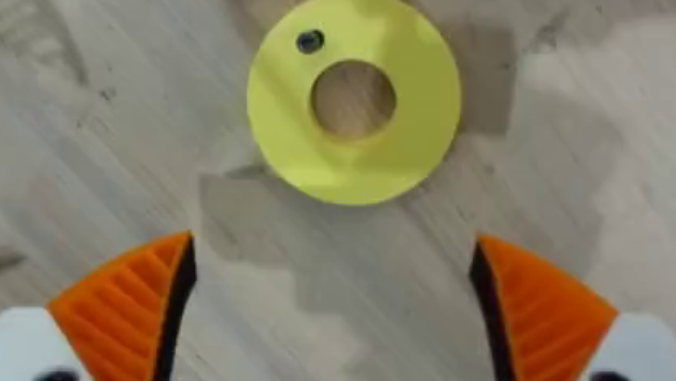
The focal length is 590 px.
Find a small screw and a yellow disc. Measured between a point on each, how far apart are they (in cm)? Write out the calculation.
Small screw: pixel (308, 39), depth ≈ 23.8 cm
Yellow disc: pixel (360, 171), depth ≈ 25.5 cm
Gap in the image plane ≈ 5.6 cm
Depth gap = 25.5 - 23.8 = 1.7 cm
Distance = √(gap in the image plane² + depth gap²) = √(5.6² + 1.7²) = 5.9 cm
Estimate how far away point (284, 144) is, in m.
0.254
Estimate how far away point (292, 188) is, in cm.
27.8
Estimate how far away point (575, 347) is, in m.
0.165
